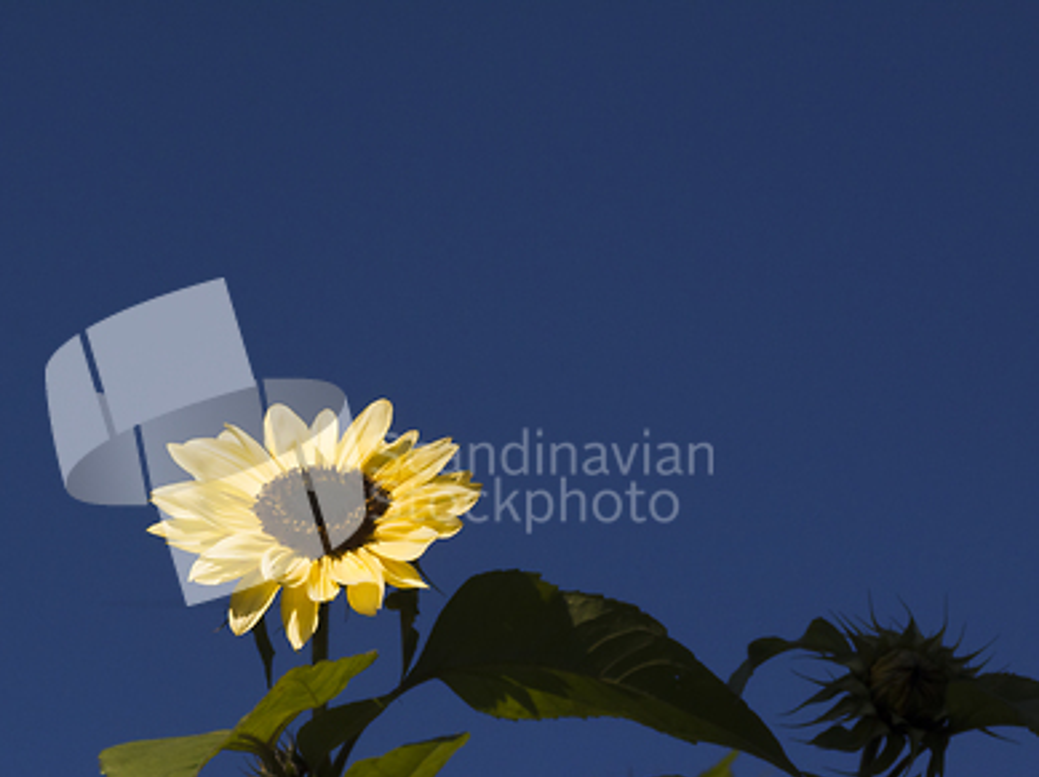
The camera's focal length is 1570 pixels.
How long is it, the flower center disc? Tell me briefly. Probably 2.0 inches.
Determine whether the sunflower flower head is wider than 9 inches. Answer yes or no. No
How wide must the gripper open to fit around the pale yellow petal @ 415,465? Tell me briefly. Just about 0.5 inches.
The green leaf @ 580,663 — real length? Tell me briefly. Roughly 5.3 inches.
